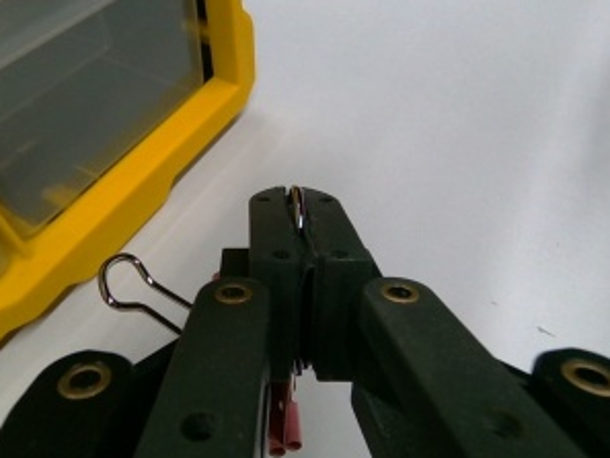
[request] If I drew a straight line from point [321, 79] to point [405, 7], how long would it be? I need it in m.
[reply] 0.101 metres
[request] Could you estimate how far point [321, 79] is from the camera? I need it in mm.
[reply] 257 millimetres
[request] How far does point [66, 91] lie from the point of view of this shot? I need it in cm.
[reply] 14.2 centimetres
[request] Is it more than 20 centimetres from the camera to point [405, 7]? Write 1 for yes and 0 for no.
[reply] 1
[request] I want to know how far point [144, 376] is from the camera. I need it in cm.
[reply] 6.4 centimetres
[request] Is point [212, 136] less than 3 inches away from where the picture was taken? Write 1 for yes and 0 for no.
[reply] 0
